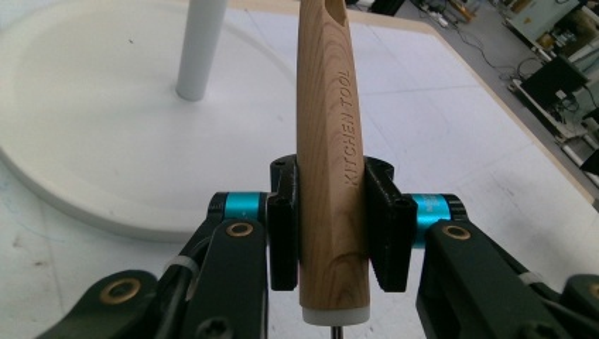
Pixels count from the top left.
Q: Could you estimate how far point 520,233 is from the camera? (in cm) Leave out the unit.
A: 31.9
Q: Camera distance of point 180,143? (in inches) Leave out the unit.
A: 7.4
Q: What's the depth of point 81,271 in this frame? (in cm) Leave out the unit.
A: 13.9
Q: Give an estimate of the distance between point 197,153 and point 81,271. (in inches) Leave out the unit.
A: 3.3
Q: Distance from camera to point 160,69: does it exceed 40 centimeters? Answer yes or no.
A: No.
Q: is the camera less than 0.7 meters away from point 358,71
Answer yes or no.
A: Yes.
